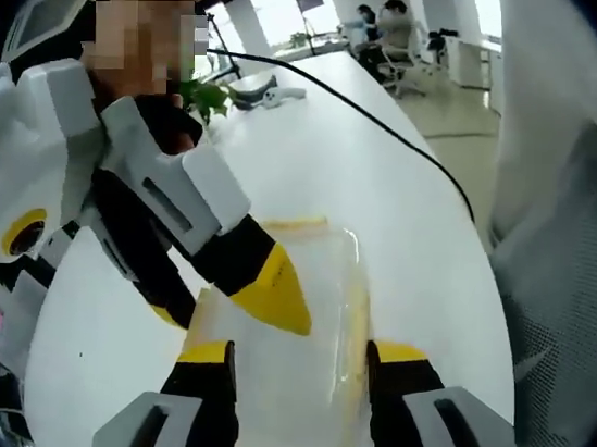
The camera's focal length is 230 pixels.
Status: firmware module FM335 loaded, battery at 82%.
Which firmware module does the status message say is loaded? The loaded firmware module is FM335.
How far is the point at [380, 49] from where the picture was taken? Roughly is fine. Tell me briefly. Looks like 229 cm.
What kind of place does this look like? A bright office or lab
From the camera's point of view, how much farther is the long white table at [381, 181] than the point at [409, 216]? Roughly is fine. Tell me briefly. Estimated 5 cm.
Looking at this photo, what's the depth of the point at [442, 86]? Roughly is fine. Tell me briefly. 247 cm or so.
Is the small green leafy plant at [209, 97] more than 100 cm from where the picture was taken? nope
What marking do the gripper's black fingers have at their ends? Yellow tips
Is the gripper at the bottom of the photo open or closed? Open
